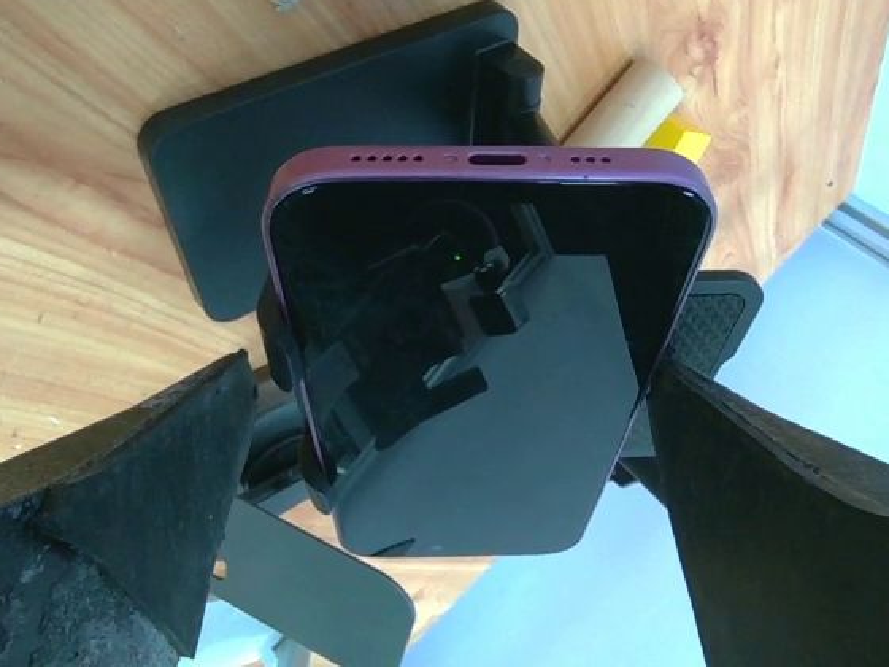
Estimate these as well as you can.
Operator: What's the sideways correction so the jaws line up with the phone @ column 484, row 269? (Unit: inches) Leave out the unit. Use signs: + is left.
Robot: -0.2
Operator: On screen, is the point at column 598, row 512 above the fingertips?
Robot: no
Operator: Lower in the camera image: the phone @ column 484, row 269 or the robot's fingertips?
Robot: the robot's fingertips
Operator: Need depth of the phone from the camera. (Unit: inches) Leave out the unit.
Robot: 4.3
